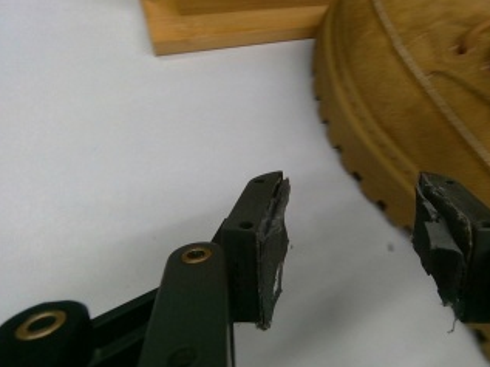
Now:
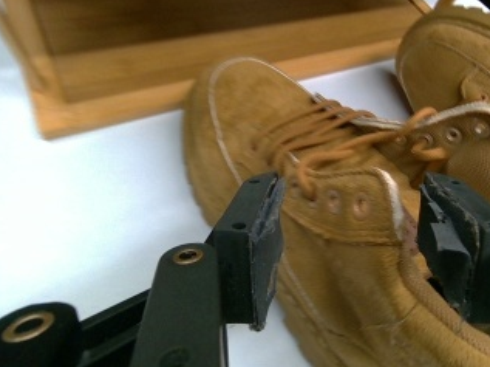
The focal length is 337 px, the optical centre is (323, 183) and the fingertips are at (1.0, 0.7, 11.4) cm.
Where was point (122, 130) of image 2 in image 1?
[243, 54]
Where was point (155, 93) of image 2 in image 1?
[281, 15]
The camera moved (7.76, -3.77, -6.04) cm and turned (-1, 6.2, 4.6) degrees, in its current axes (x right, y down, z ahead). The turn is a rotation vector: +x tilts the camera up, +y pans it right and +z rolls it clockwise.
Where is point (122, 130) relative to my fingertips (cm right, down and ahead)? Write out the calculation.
Same point in image 1: (243, 54)
Lens distortion: small
With the camera's turn undone = (243, 54) rotated by (1, -6.2, -4.6) degrees = (192, 51)
Shift in y = 51 - 130 = -79 px
Pixels from centre = 51 - 183 = -132 px
Depth = (focal length * move down - pixels from centre * move ahead) / shift = (337 * (-3.77) - (-132) * (-6.04)) / (-79) = (-1270.49 - 797.28) / (-79) = -2067.77 / (-79) = 26.2 cm
Right of the camera = (x - centre x) * depth / focal length = (122 - 323) * 26.2 / 337 = -15.6 cm
Down from the camera = (y - centre y) * depth / focal length = (130 - 183) * 26.2 / 337 = -4.1 cm
Offset = (right, down, depth) - fingertips = (-15.6, -4.1, 26.2) - (1.0, 0.7, 11.4) = (-16.6, -4.8, 14.8) cm
Between the fingers? no
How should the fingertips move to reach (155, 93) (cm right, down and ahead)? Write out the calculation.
Same point in image 1: (281, 15)
Lens distortion: small
With the camera's turn undone = (281, 15) rotated by (1, -6.2, -4.6) degrees = (229, 9)
Shift in y = 9 - 93 = -84 px
Pixels from centre = 9 - 183 = -174 px
Depth = (focal length * move down - pixels from centre * move ahead) / shift = (337 * (-3.77) - (-174) * (-6.04)) / (-84) = (-1270.49 - 1050.96) / (-84) = -2321.45 / (-84) = 27.6 cm
Right of the camera = (x - centre x) * depth / focal length = (155 - 323) * 27.6 / 337 = -13.8 cm
Down from the camera = (y - centre y) * depth / focal length = (93 - 183) * 27.6 / 337 = -7.4 cm
Offset = (right, down, depth) - fingertips = (-13.8, -7.4, 27.6) - (1.0, 0.7, 11.4) = (-14.8, -8.1, 16.2) cm
Between the fingers? no
